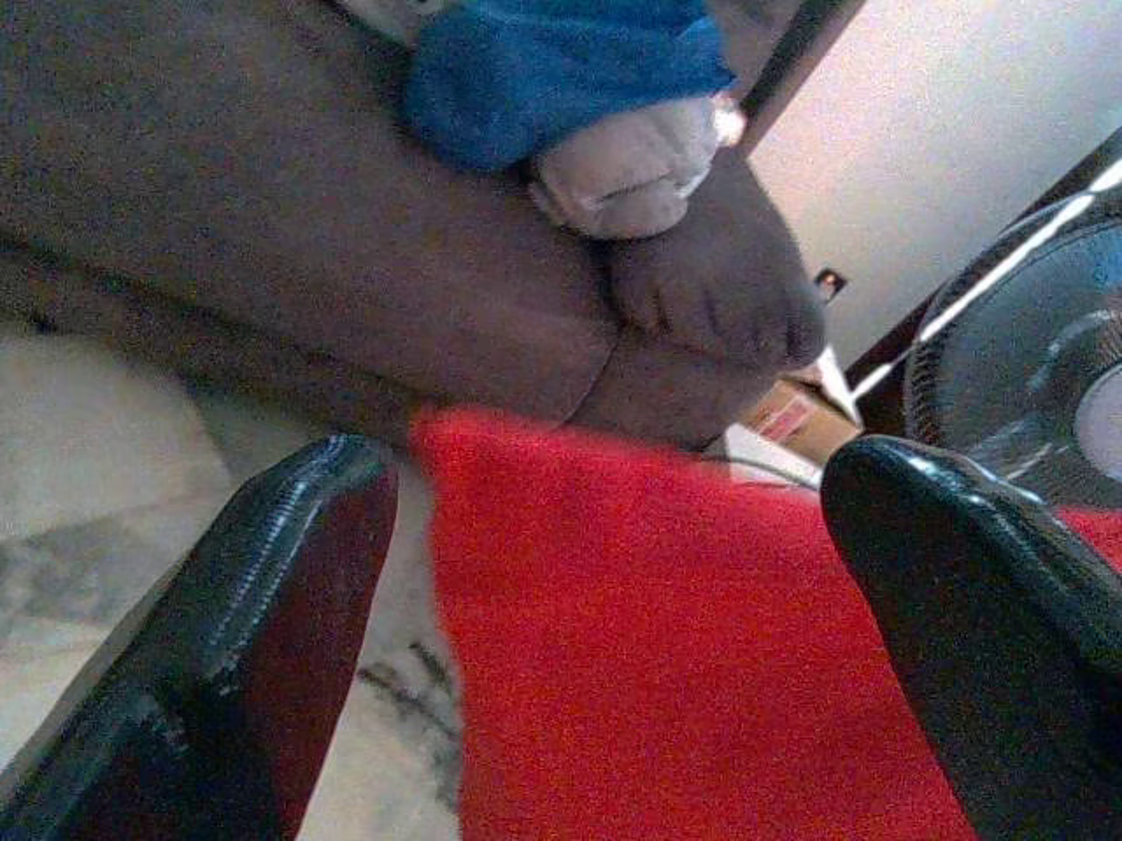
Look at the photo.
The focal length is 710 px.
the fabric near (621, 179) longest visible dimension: 210 mm
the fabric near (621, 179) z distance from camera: 787 mm
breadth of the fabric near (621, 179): 133 mm
